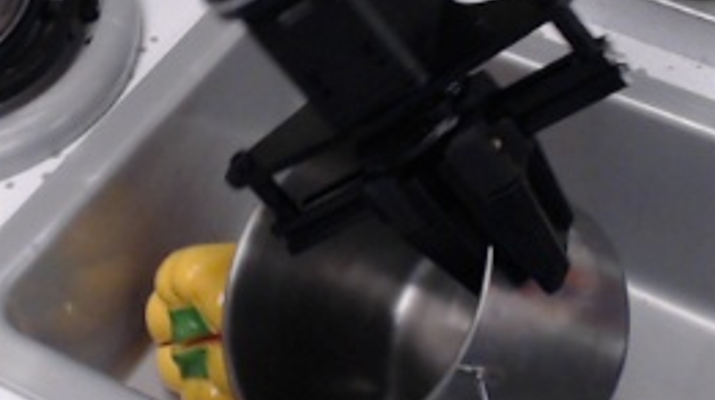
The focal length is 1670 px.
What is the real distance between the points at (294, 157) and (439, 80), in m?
0.044
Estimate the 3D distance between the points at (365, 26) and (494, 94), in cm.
4.2
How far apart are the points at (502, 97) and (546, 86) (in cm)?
1.4
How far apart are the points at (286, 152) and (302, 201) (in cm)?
2.2
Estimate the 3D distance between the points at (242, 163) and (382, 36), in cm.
6.1
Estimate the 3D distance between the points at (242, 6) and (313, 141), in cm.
4.7
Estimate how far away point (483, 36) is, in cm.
38.6
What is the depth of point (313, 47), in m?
0.384
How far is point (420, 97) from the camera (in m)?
0.387
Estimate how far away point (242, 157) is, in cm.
42.3
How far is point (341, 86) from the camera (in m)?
0.389
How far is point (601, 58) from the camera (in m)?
0.383
